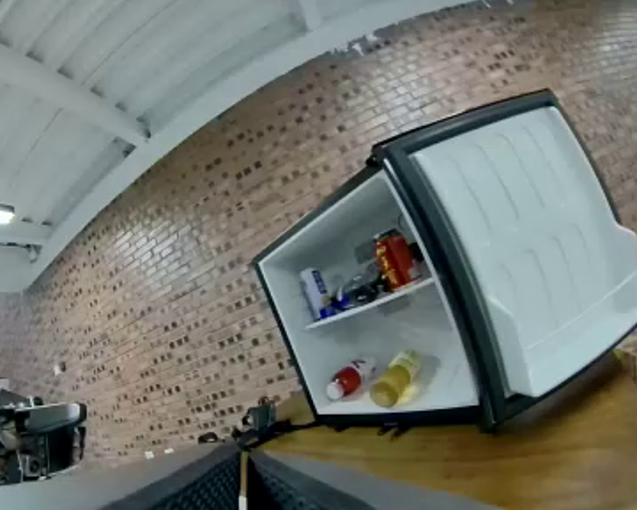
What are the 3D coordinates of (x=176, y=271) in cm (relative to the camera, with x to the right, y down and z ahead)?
(-100.6, 9.1, 173.6)

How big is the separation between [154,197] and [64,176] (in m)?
1.110

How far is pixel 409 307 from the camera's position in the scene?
731 mm

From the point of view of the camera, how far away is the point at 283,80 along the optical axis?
1836 millimetres

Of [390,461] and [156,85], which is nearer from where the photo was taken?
[390,461]

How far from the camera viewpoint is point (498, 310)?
0.388 meters

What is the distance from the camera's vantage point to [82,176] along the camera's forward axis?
6.468ft

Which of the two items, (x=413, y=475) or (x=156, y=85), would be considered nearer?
(x=413, y=475)

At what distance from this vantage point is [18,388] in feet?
6.163

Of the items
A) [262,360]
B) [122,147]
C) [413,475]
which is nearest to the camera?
[413,475]

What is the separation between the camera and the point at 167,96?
1.922 metres

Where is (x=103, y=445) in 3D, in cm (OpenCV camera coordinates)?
(-202.2, 179.5, 160.1)

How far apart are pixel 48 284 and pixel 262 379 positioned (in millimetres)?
2617

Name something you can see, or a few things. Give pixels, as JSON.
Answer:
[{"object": "fridge", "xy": [427, 284]}]

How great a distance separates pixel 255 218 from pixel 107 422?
91.00 inches

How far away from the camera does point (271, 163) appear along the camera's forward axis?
5.710 ft

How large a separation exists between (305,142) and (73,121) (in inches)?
70.93

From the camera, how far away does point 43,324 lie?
1902 mm
